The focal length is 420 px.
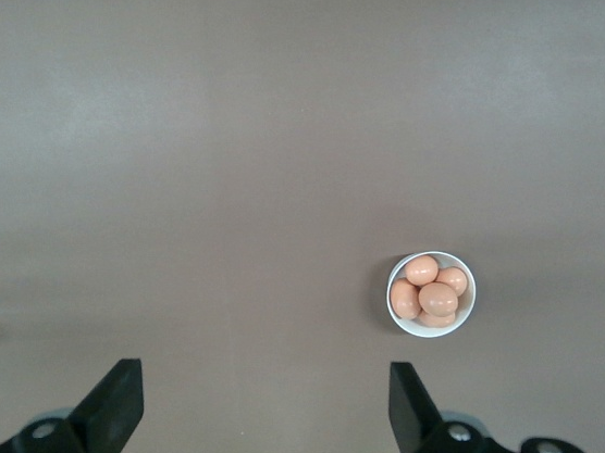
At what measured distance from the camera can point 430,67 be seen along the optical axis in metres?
0.56

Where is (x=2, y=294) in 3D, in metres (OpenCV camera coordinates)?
(-0.431, 0.099, 0.597)

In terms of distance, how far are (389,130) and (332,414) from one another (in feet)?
1.39

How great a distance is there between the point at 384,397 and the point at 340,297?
171 mm

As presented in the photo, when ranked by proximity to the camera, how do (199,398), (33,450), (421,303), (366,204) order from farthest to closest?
(199,398) → (366,204) → (421,303) → (33,450)

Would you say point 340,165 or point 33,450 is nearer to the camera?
point 33,450

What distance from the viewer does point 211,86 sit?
555mm

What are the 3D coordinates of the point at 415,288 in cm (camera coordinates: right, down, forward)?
(15.1, 8.3, 56.9)

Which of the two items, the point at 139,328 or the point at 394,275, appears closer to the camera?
the point at 394,275

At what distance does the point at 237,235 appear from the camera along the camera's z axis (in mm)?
589

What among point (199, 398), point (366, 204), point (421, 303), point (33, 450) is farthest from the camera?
point (199, 398)

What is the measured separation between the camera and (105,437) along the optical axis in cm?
12.1

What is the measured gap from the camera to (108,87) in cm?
55.2

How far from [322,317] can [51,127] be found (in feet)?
1.50

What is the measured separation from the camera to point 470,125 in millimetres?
571

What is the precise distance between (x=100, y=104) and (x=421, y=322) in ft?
1.72

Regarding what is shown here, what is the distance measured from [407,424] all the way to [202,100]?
1.693ft

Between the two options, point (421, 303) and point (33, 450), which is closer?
point (33, 450)

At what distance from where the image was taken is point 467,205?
0.59 meters

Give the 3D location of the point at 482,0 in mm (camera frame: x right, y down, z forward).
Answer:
(236, -297, 544)

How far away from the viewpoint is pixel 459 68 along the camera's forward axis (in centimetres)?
55.8

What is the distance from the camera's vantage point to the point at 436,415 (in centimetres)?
11.7

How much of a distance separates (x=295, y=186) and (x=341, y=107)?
123 millimetres
